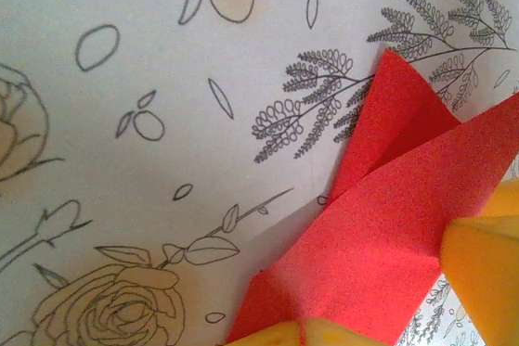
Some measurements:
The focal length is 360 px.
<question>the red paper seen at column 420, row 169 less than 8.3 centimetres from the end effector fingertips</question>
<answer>Yep.</answer>
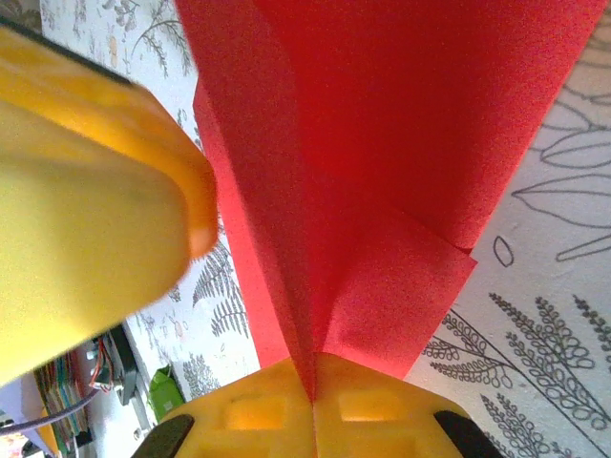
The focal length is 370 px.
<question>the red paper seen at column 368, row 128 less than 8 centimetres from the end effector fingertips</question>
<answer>Yep.</answer>
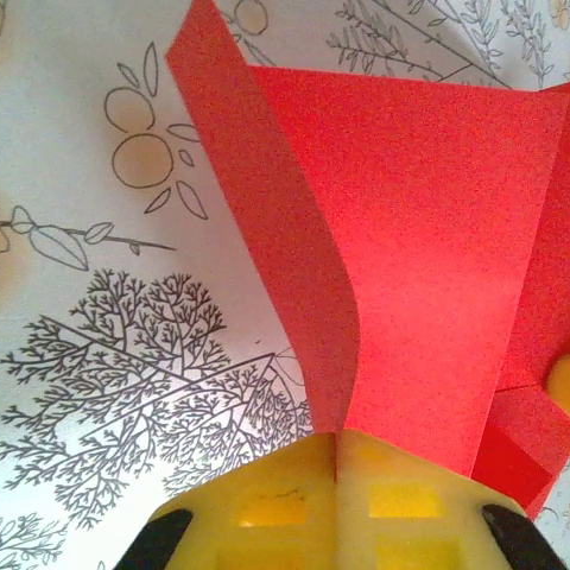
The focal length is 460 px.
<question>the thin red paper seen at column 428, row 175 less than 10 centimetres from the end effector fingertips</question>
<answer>Yep.</answer>
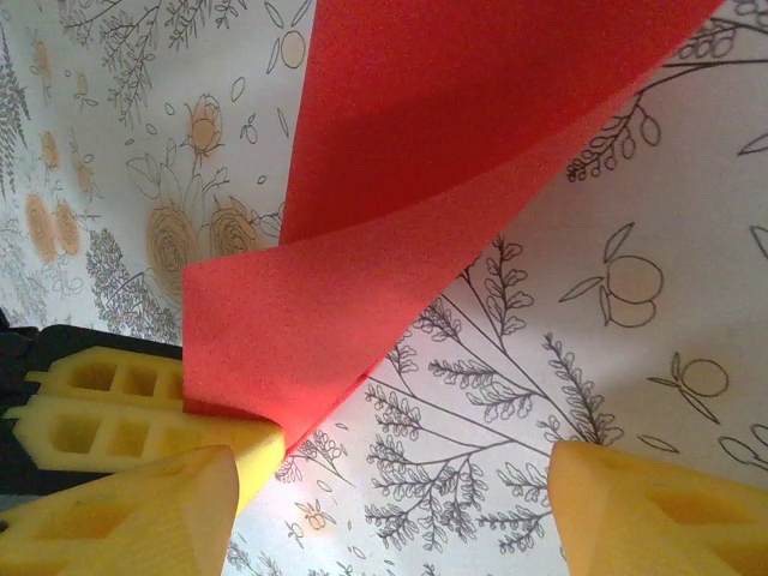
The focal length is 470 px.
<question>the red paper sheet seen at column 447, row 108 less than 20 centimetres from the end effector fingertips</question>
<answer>Yep.</answer>
